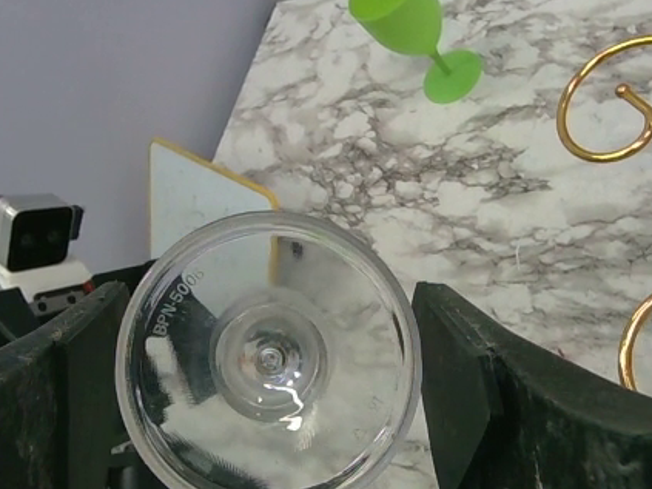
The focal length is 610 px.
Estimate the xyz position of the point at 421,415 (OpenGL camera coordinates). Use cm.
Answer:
(9.2, -16.5, -59.7)

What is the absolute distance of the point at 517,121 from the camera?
656 mm

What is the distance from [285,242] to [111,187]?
80.9 centimetres

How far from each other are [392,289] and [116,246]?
820 mm

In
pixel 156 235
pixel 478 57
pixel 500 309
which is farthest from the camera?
pixel 156 235

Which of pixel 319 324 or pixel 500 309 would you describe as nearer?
pixel 319 324

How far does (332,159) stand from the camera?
2.636 feet

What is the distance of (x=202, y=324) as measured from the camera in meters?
0.138

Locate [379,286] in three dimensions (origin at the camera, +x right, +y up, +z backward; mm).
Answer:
(12, -9, -141)

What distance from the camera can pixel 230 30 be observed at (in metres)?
1.018

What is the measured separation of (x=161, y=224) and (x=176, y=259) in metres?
0.736

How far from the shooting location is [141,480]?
1.982 ft

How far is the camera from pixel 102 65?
0.853m

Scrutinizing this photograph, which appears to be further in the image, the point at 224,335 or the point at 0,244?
the point at 0,244

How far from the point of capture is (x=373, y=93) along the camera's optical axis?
80.2 cm

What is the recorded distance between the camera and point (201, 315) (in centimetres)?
13.8

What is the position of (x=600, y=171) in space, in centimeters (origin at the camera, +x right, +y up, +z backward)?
(26.0, 6.9, -58.1)

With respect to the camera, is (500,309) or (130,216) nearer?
(500,309)

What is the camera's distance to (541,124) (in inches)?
25.05

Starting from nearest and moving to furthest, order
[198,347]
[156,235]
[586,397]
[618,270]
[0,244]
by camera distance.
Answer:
[586,397] < [198,347] < [0,244] < [618,270] < [156,235]

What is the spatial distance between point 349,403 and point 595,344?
0.451m

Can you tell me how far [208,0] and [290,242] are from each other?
37.27 inches

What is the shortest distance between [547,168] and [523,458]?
0.575 metres
